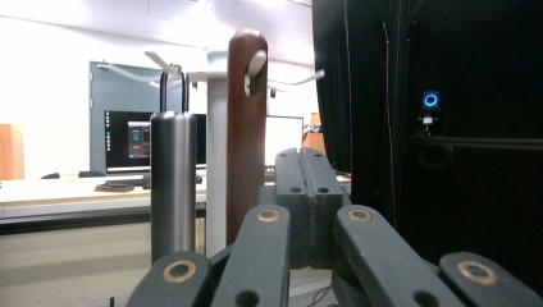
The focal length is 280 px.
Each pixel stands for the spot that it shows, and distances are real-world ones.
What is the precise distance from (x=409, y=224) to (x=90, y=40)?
4127 mm

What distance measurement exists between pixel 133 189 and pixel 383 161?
4.012 ft

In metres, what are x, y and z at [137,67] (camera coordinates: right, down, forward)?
(-1.841, -1.184, 3.798)

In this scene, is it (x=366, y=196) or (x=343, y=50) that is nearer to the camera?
(x=366, y=196)

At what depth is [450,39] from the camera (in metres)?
1.181

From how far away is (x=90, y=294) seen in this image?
1.221 metres

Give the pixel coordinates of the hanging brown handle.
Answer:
(247, 128)

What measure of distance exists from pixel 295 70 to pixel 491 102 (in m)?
3.866

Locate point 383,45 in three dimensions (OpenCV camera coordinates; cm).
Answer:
(54.6, -52.4, 134.0)

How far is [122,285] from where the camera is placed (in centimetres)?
127.1

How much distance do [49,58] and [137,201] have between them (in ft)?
10.911

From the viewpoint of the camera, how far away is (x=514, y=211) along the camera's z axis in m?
1.017

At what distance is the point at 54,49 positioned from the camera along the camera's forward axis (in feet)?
11.027

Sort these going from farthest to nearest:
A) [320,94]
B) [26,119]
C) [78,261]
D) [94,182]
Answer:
[26,119], [320,94], [94,182], [78,261]

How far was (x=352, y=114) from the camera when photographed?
1.328m

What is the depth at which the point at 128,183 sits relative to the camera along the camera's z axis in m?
1.416

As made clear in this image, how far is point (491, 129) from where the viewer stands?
1068mm

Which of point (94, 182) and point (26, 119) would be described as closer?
point (94, 182)
